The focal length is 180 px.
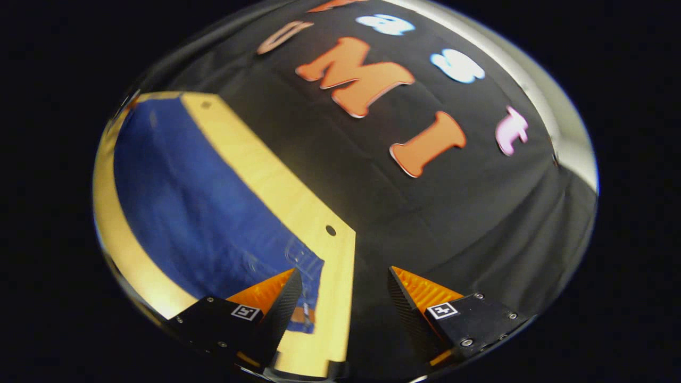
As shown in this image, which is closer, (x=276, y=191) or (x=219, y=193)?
(x=219, y=193)

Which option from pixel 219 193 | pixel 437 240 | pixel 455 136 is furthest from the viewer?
pixel 437 240

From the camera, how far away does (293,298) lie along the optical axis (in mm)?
106

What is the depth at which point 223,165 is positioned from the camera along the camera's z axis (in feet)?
1.368

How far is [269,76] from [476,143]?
0.867 meters

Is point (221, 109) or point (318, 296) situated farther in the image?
point (221, 109)

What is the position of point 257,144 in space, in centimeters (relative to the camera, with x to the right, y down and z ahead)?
(-36.7, -25.4, 64.8)

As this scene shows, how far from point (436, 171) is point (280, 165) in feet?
2.057

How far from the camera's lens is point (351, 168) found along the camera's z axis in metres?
0.601

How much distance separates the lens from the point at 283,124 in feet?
1.849

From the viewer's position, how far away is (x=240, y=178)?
1.470 ft

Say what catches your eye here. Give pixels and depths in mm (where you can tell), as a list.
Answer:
- jeans (187,213)
- wall (426,223): 641 mm

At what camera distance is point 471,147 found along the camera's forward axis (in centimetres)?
47.6

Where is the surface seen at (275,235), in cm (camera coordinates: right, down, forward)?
(-17.2, 11.7, 40.9)

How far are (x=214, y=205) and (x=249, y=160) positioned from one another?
300 mm

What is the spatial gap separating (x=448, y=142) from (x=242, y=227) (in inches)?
27.01

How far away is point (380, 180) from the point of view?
0.601m

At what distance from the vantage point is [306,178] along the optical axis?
2.190 feet
